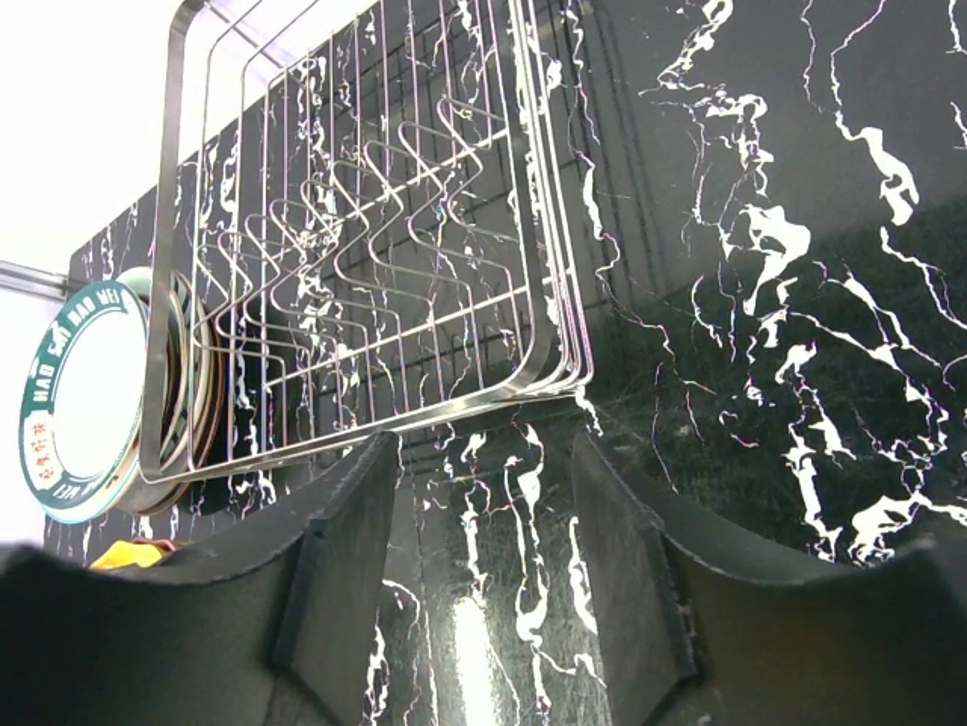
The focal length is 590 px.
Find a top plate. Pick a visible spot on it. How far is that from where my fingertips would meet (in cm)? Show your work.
Where the fingertips would meet: pixel (482, 446), depth ≈ 14.9 cm
Top plate: pixel (82, 386), depth ≈ 54.0 cm
Forward = object depth - fingertip depth = 54.0 - 14.9 = 39.1 cm
Right of the fingertips ≈ -37.3 cm
Down from the fingertips ≈ -0.4 cm
Distance = √(forward² + right² + down²) = √(39.1² + (-37.3)² + (-0.4)²) = 54.0 cm
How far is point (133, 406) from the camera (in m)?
0.492
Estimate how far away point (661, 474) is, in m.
0.305
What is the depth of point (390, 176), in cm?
47.1
